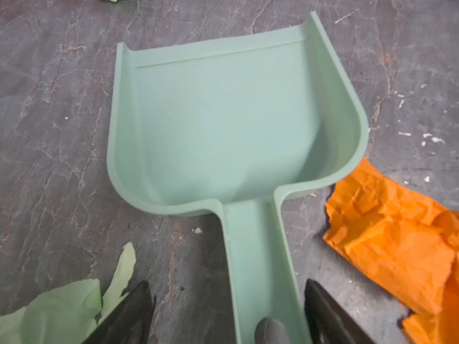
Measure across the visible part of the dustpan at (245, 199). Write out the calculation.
True size ≈ 16.9 cm
Endpoints: (220, 38), (265, 317)
Apparent size = √((265 − 220)² + (317 − 38)²) = 283 px
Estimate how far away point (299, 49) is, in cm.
16.6
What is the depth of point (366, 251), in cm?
11.1
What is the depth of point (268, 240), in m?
0.103
